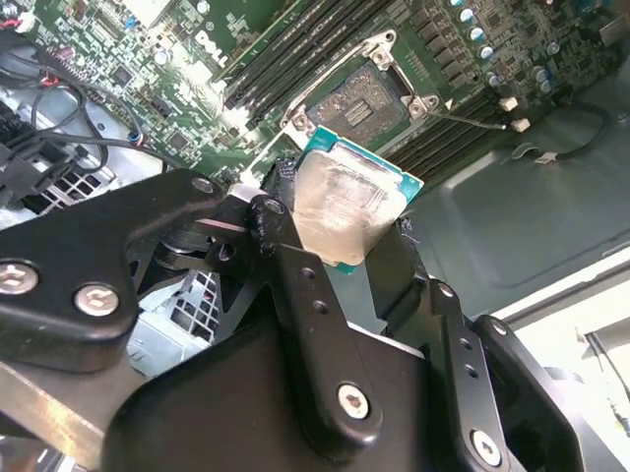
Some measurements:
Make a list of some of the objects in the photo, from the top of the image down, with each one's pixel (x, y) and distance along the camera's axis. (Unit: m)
black memory slot: [324, 49], 0.265 m
black memory slot: [276, 71], 0.272 m
black memory slot: [244, 77], 0.272 m
green computer motherboard: [428, 87], 0.278 m
black cable: [82, 99], 0.285 m
metal CPU socket: [363, 108], 0.286 m
black cable: [606, 122], 0.242 m
black cable: [55, 137], 0.280 m
black cable: [103, 150], 0.299 m

